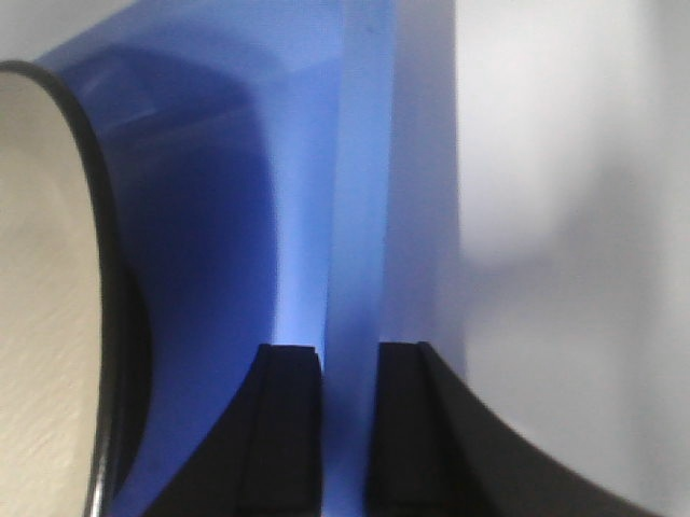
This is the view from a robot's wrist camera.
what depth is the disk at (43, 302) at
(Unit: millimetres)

About 191 millimetres

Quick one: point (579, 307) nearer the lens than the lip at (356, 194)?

No

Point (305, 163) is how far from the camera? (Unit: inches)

About 8.0 inches

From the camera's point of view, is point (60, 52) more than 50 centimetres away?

No

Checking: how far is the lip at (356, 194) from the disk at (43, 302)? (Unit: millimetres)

About 143 millimetres

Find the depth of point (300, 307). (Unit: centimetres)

About 19.8 centimetres

